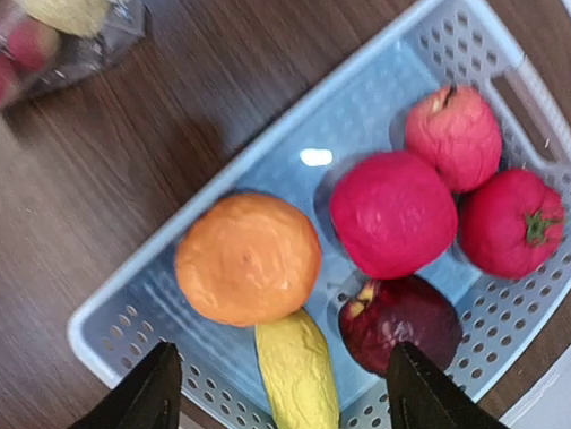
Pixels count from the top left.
which way from the red tomato seen at column 512, row 217 is the gripper in the image, left or right? left
To put the yellow-green fruit seen at column 293, row 357 where the red tomato seen at column 512, row 217 is, should it go right or left in the photo? right
Would a person carrying the red tomato seen at column 512, row 217 over to the orange fruit seen at column 248, row 258 have to move it toward the right or the left side of the photo? left
Is the orange fruit seen at column 248, row 258 down or up from the yellow-green fruit seen at column 293, row 357, going by the image? up
Say whether the red tomato seen at column 512, row 217 appears up or down from the yellow-green fruit seen at column 293, row 357 in the image. up
If we drive the gripper forward 50 millimeters, do the fingertips go past the point where they'd be even with the yellow-green fruit seen at column 293, row 357? Return a boolean. false
